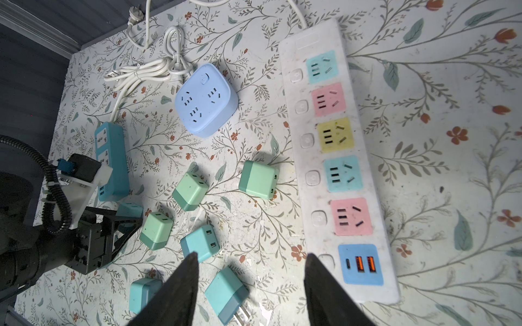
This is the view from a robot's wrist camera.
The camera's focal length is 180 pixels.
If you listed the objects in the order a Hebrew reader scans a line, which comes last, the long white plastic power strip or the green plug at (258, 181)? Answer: the green plug
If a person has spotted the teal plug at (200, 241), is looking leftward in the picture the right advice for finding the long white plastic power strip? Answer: no
